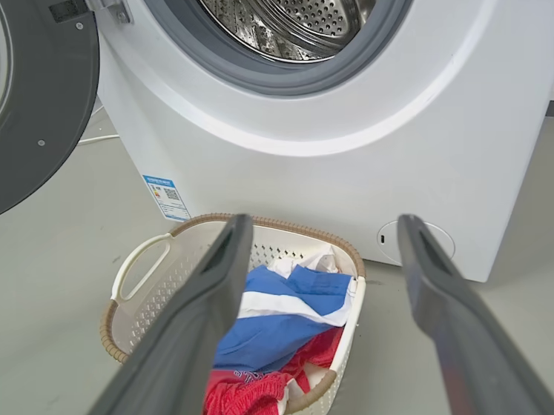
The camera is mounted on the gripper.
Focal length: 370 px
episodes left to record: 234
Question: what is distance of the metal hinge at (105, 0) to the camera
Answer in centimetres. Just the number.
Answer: 46.8

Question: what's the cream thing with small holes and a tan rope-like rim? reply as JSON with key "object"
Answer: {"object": "laundry basket"}

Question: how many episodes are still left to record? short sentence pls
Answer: There are 234 episodes left to record.

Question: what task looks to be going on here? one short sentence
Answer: It looks like laundry is being moved between the basket and the washing machine.

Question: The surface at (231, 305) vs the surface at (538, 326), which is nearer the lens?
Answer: surface at (231, 305)

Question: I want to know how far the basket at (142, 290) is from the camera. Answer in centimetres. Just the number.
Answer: 51.4

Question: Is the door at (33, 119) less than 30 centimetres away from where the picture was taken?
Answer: No

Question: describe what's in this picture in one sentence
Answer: A gripper is held over a laundry basket of red, white and blue fabric in front of an open white front-loading washing machine.

